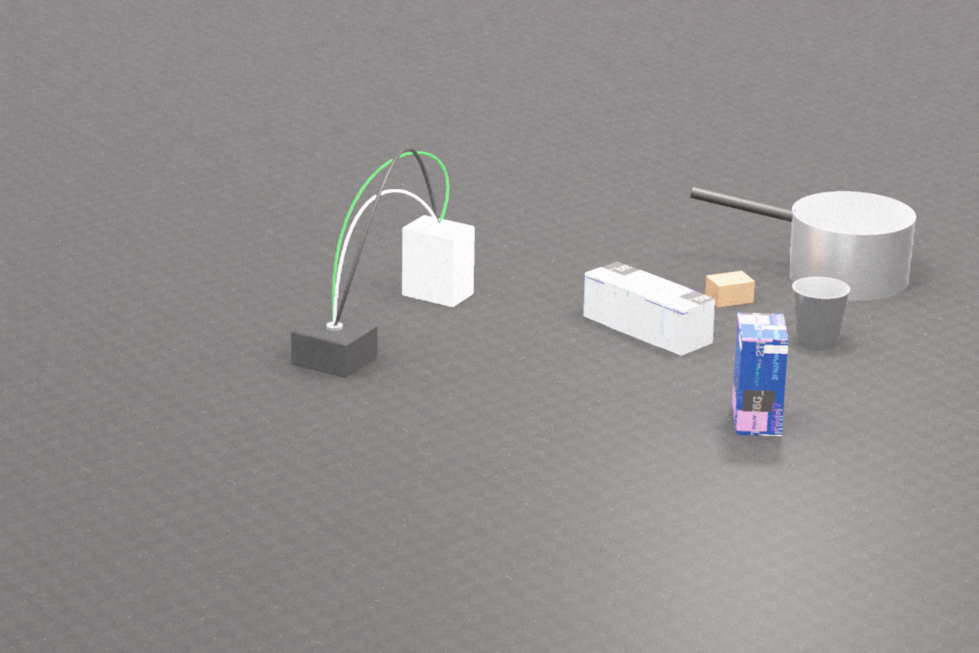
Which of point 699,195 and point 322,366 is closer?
point 322,366

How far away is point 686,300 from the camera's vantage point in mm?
3904

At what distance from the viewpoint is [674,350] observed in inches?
153.72

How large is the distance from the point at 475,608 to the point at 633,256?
4.030ft

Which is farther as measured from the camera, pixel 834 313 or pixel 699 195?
pixel 699 195

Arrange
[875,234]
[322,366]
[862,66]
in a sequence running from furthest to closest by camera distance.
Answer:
[862,66] > [875,234] > [322,366]

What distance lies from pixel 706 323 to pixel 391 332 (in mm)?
486

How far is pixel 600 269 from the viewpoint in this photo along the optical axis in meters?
4.016

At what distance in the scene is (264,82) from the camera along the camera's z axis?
5116mm

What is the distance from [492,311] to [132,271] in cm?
60.6

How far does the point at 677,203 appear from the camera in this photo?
4.515m

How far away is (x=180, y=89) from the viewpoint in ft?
16.636

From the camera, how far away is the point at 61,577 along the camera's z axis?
3225 millimetres

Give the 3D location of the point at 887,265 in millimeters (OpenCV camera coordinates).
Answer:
(639, -98, 4103)

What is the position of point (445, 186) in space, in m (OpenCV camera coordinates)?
(-0.079, -0.250, 4.575)

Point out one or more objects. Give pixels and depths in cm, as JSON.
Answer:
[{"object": "pot", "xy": [837, 251], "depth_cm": 408.7}]

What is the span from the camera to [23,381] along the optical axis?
3.770 metres

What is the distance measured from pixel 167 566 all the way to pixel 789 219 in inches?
53.83
